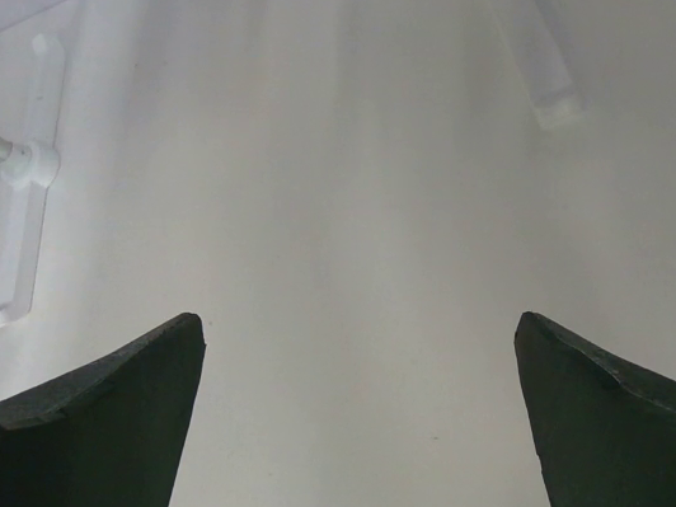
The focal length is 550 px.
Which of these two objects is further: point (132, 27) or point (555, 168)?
point (132, 27)

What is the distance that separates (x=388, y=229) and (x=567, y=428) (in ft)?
0.94

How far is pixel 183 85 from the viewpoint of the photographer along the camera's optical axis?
55.1cm

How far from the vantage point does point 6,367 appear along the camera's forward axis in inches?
20.89

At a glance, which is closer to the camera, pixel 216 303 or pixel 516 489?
pixel 516 489

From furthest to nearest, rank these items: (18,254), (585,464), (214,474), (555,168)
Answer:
(18,254), (214,474), (555,168), (585,464)

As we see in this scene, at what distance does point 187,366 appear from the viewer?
137mm

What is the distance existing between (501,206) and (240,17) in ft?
1.13

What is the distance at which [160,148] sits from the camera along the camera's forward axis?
21.08 inches

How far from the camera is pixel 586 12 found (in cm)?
37.4

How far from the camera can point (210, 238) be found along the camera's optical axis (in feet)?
1.53

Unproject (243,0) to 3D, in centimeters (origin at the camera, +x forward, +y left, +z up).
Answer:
(55.3, 9.4, 25.2)

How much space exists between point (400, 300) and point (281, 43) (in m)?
0.28

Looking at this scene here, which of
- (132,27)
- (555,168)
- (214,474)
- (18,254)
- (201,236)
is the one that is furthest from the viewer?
(132,27)

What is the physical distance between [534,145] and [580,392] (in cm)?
28.7

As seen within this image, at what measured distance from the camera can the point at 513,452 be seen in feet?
1.00

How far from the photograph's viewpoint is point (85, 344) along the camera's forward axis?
0.49 meters

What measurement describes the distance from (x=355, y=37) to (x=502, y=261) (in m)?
0.24

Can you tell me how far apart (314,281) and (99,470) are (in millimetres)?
314

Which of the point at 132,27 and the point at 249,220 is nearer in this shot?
the point at 249,220

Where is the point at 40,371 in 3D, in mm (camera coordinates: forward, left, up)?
(507, 270, -107)

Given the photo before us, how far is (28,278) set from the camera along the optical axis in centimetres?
55.4

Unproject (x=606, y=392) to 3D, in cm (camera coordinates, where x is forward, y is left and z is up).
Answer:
(9.2, -4.6, -2.4)
